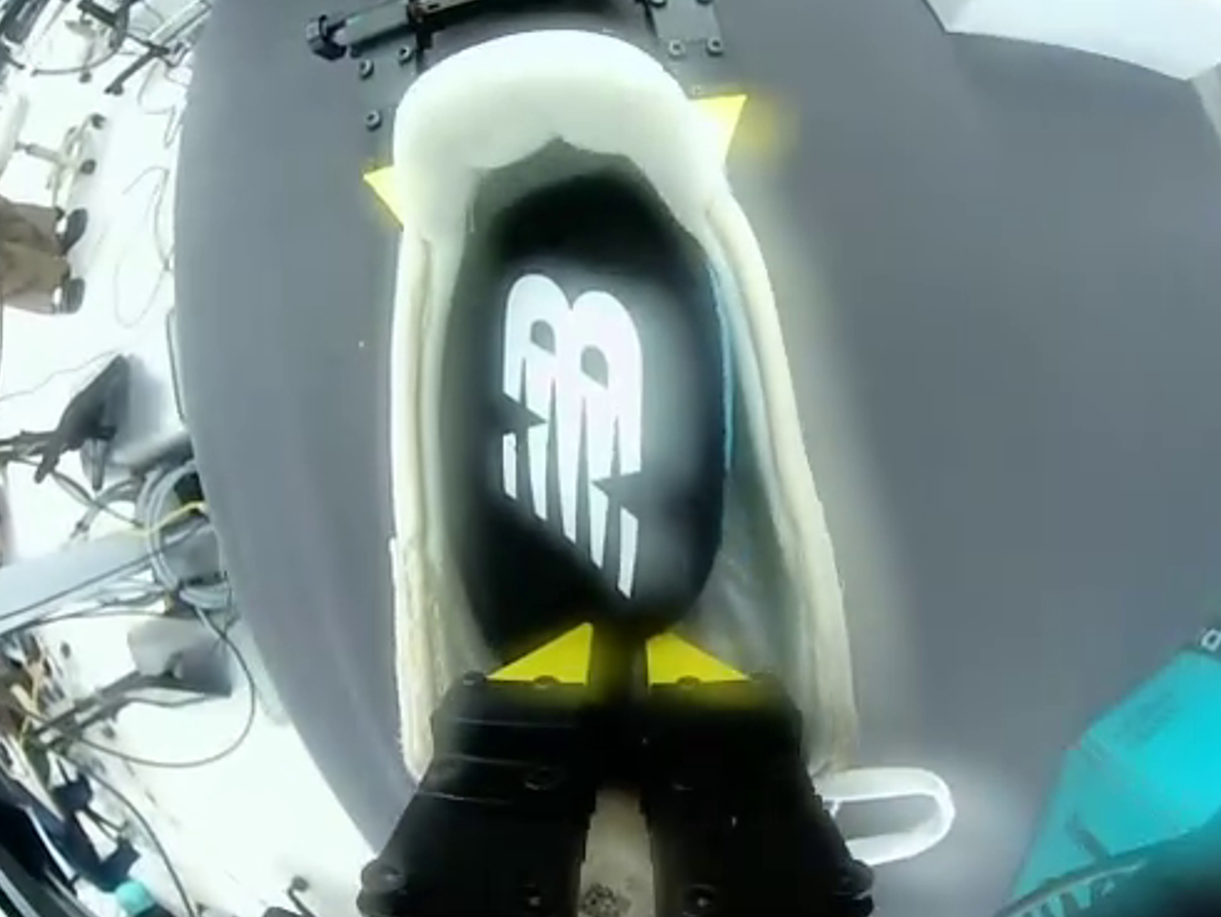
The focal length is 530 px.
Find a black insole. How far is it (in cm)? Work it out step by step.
Position in the image: (584, 444)
Edge pixels: (444, 408), (726, 408)
Span in the image = 726 − 444 = 282 px
True span ≈ 6.0 cm
Distance = focal length × true span ÷ span in the image = 530 × 6.0 ÷ 282 = 11.3 cm
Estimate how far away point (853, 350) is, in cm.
16.9
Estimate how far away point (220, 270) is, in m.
0.176
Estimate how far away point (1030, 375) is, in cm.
16.6
